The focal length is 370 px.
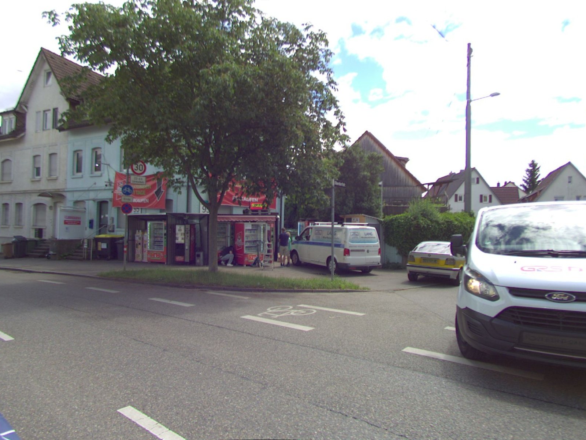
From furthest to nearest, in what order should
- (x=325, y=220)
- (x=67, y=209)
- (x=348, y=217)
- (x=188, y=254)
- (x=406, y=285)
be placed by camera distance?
(x=67, y=209)
(x=325, y=220)
(x=348, y=217)
(x=188, y=254)
(x=406, y=285)

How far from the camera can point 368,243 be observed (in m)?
14.4

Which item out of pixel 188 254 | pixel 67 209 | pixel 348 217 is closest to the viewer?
pixel 188 254

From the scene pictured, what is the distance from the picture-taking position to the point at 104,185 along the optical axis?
20.3 meters

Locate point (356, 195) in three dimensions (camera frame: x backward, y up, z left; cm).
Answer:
(-1897, 123, -324)

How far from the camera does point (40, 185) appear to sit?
22.9 meters

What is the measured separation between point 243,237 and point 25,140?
18557 millimetres

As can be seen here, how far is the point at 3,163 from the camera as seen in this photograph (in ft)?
81.6

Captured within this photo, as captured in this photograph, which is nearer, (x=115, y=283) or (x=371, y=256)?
(x=115, y=283)

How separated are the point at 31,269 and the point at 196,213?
7.60 meters

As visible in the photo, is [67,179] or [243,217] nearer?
[243,217]

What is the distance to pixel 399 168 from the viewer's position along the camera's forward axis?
2726 centimetres

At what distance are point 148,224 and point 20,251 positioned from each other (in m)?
9.96

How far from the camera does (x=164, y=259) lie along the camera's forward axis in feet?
54.7

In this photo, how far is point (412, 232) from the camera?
1667 centimetres

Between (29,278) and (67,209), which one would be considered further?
(67,209)

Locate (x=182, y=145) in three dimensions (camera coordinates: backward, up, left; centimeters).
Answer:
(-1353, 273, 418)

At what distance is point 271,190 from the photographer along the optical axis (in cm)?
1277

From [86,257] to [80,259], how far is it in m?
0.28

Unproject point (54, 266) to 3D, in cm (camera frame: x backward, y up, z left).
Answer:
(-1629, -212, 1107)

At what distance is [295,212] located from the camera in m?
25.6

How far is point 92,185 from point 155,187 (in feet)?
16.9

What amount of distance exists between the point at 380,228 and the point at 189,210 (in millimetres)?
9210
